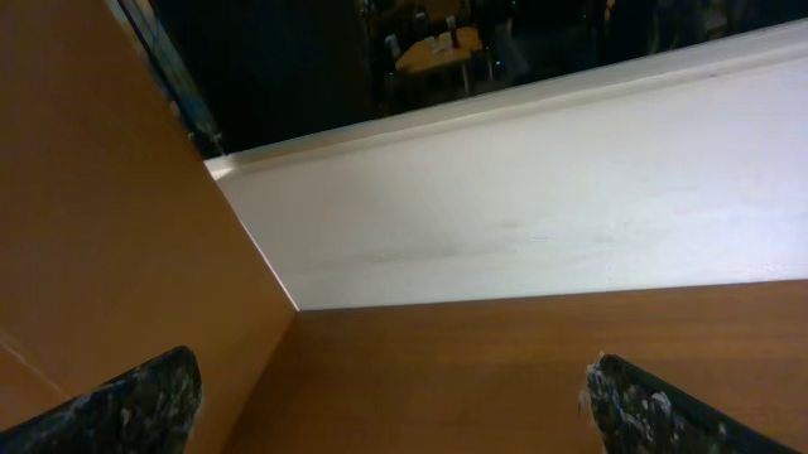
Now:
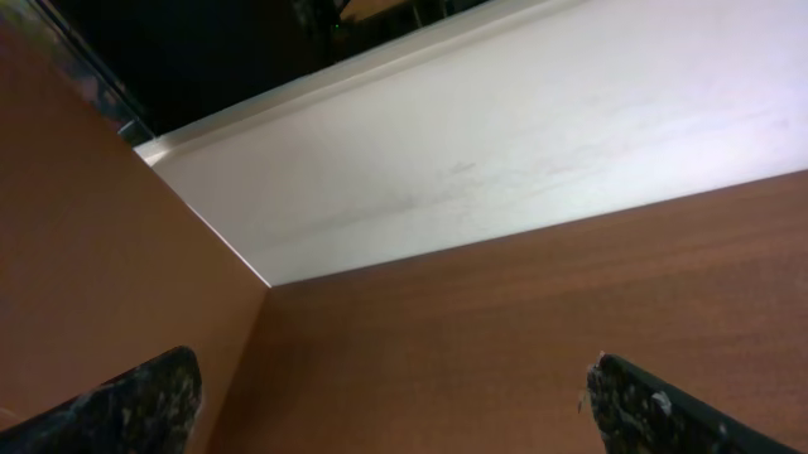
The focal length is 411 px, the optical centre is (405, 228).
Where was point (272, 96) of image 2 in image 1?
[339, 133]
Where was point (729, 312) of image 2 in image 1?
[770, 410]
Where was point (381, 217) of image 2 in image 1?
[421, 260]
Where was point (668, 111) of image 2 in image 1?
[718, 199]
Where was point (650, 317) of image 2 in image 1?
hidden
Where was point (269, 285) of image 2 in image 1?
[298, 309]
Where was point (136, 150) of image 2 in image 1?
[206, 163]
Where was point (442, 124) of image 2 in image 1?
[495, 180]
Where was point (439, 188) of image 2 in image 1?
[482, 240]
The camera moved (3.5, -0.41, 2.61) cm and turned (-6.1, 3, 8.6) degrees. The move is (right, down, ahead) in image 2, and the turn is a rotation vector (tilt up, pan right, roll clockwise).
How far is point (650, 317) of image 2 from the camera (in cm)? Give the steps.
In image 1: hidden, so can't triangulate
Depth: about 56.1 cm
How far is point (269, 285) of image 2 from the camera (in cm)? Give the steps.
In image 1: (298, 309)
Lens distortion: small
Without the rotation = (298, 309) rotated by (6.1, -3, -8.6) degrees = (287, 282)
Shift in x = 287 - 269 = 18 px
Pixels from centre = 287 - 405 = -118 px
Depth = (focal length * move right - pixels from centre * move ahead) / shift = (411 * 3.5 - (-118) * 2.61) / 18 = (1438.5 - (-307.98)) / 18 = 1746.48 / 18 = 97.0 cm
